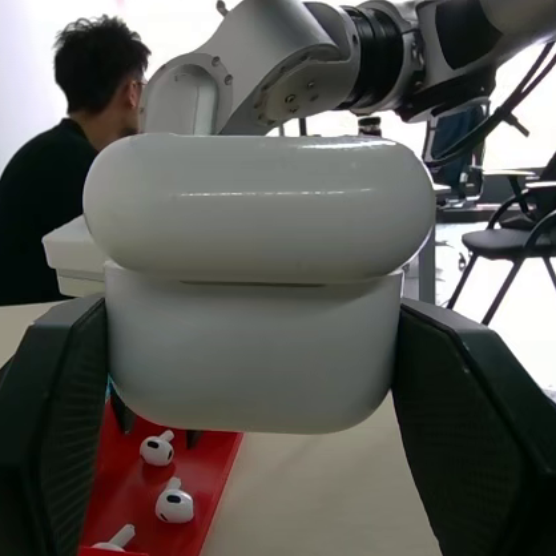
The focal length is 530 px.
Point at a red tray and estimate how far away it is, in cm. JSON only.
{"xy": [127, 483], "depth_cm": 29.5}
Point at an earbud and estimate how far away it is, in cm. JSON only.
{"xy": [174, 506], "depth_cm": 25.4}
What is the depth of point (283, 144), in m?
0.082
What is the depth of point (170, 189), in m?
0.079
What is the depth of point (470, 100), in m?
0.320
